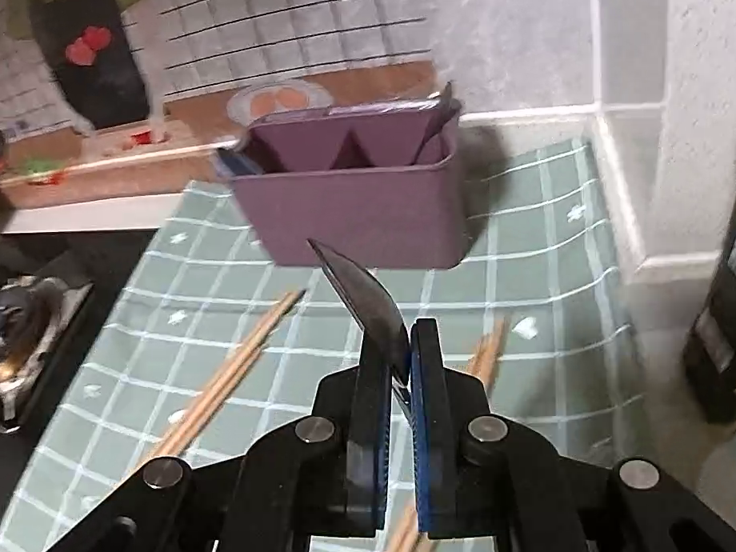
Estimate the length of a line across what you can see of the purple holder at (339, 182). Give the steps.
Physical size ≈ 17.7 cm
Opposite edges: (231, 187), (462, 187)
Apparent size = 462 − 231 = 231 px
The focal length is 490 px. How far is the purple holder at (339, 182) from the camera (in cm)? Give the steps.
Depth = focal length × physical size ÷ apparent size = 490 × 17.7 ÷ 231 = 37.5 cm
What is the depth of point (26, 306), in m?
0.402
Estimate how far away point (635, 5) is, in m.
0.248
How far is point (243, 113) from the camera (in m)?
0.502
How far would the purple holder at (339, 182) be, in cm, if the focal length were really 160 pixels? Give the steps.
Depth = focal length × physical size ÷ apparent size = 160 × 17.7 ÷ 231 = 12.3 cm
